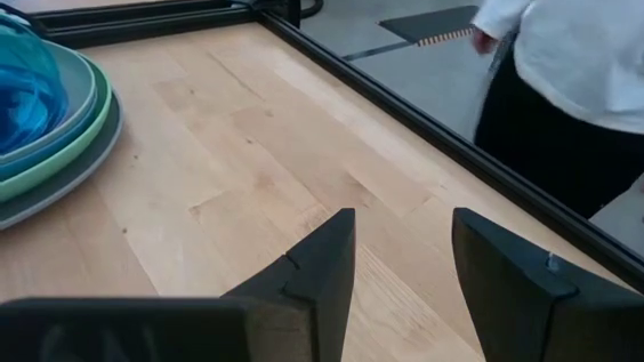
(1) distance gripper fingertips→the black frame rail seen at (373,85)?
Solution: Around 380 millimeters.
